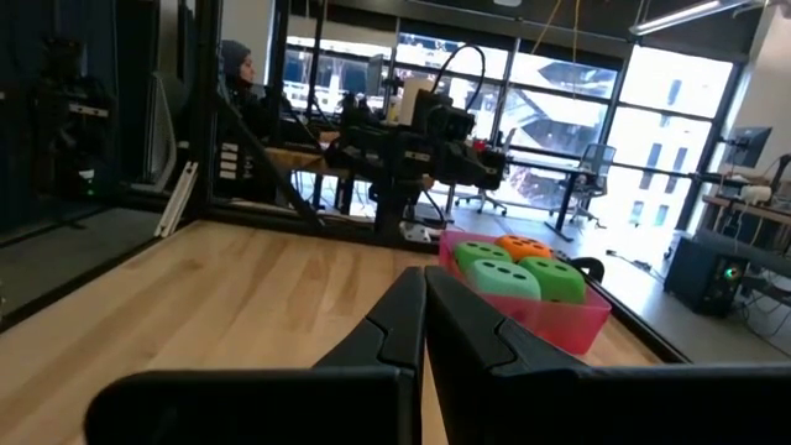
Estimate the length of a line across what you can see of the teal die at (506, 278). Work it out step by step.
Real size: about 8.6 cm
Edges: (467, 273), (538, 283)
Size in pixels = sqrt((538 - 467)^2 + (283 - 273)^2) = 72 px
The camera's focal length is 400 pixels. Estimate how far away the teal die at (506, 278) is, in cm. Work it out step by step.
Depth = focal length * real size / size in pixels = 400 * 8.6 / 72 = 47.8 cm
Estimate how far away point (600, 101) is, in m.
4.74
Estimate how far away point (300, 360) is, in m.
0.40
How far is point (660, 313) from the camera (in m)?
2.92
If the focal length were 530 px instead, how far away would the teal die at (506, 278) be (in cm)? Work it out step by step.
Depth = focal length * real size / size in pixels = 530 * 8.6 / 72 = 63.3 cm
